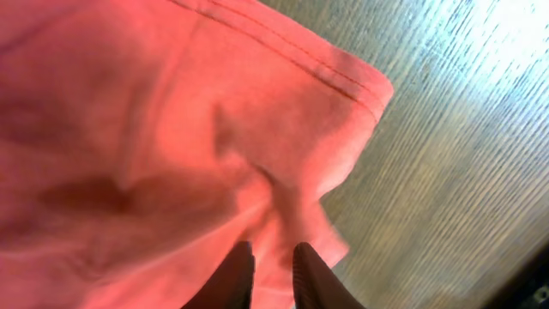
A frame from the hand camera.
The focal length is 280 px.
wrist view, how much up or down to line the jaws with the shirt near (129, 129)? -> Up 1 inch.
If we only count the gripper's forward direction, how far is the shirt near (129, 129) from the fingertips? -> 2 inches.
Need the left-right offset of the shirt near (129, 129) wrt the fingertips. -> Left 3 inches.
